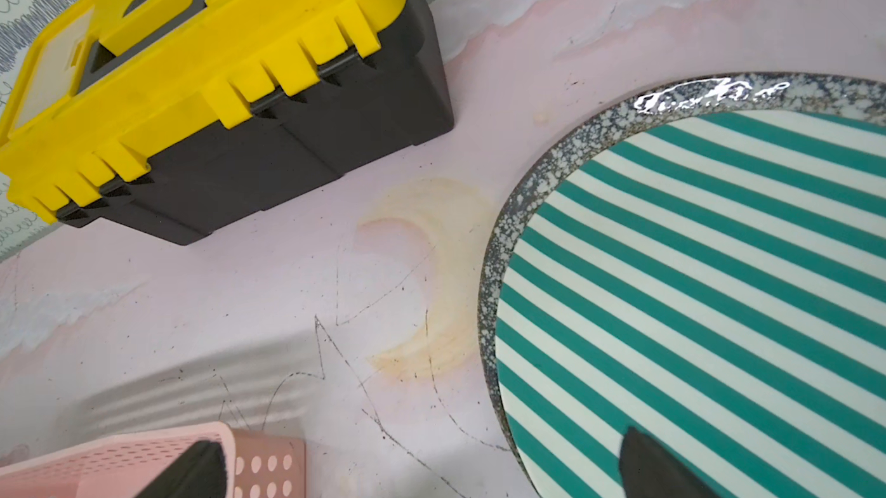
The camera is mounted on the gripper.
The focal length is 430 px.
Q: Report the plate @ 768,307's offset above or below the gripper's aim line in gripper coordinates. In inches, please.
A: down: 1.9
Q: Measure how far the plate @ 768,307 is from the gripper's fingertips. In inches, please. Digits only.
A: 8.6
